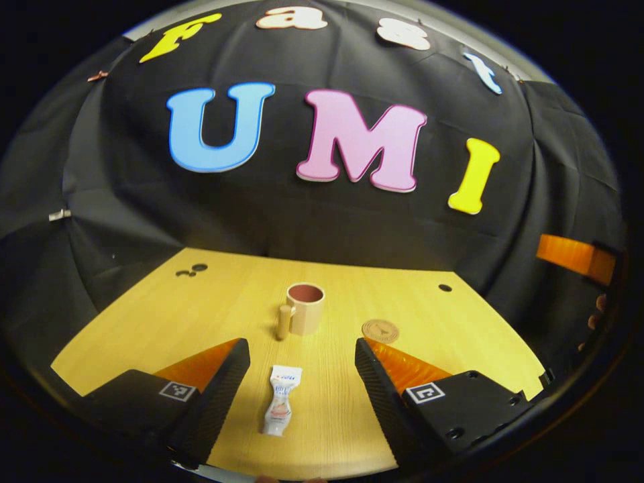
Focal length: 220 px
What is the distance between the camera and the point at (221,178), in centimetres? 55.6 centimetres
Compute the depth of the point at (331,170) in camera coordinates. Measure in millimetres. 556 millimetres
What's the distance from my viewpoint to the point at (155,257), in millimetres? 634 millimetres
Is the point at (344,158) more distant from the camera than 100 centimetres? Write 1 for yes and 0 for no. 0
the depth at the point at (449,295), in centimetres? 61.4 centimetres
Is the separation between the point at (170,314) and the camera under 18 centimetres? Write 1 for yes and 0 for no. 0
